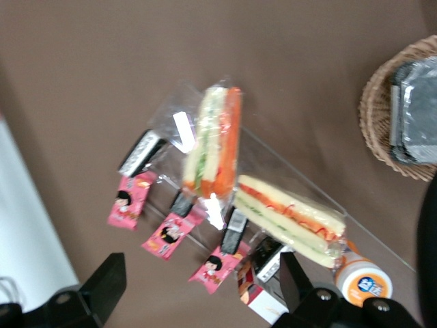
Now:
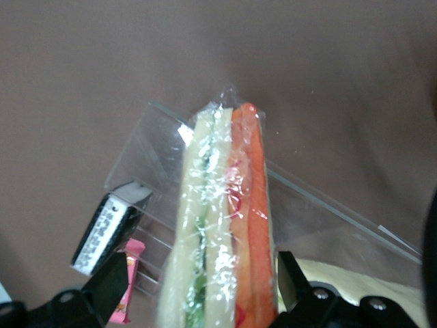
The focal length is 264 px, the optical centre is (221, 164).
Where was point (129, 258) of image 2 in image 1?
[144, 183]
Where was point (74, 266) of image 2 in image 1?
[119, 171]
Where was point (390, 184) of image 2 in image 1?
[325, 158]
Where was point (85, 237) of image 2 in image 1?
[128, 154]
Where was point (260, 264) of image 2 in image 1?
[230, 154]
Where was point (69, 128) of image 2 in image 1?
[109, 91]
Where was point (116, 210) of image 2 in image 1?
[151, 139]
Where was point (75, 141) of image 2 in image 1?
[112, 100]
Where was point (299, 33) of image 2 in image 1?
[277, 49]
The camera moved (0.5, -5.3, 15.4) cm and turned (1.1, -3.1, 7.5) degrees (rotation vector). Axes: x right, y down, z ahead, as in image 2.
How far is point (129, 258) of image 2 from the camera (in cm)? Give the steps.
Match in image 1: (144, 183)
Lens distortion: small
Without the rotation = (144, 183) rotated by (-1.1, 3.1, -7.5) degrees = (163, 197)
Disparity in y = 197 - 258 = -61 px
Pixels from centre = 197 - 164 = 33 px
Depth = (focal length * move down - pixels from centre * move ahead) / disparity = (264 * (-5.3) - 33 * 15.4) / (-61) = (-1399.2 - 508.2) / (-61) = -1907.4 / (-61) = 31.3 cm
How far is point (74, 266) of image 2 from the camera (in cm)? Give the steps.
Match in image 1: (119, 171)
Lens distortion: small
Without the rotation = (119, 171) rotated by (-1.1, 3.1, -7.5) degrees = (137, 188)
Disparity in y = 188 - 266 = -78 px
Pixels from centre = 188 - 164 = 24 px
Depth = (focal length * move down - pixels from centre * move ahead) / disparity = (264 * (-5.3) - 24 * 15.4) / (-78) = (-1399.2 - 369.6) / (-78) = -1768.8 / (-78) = 22.7 cm
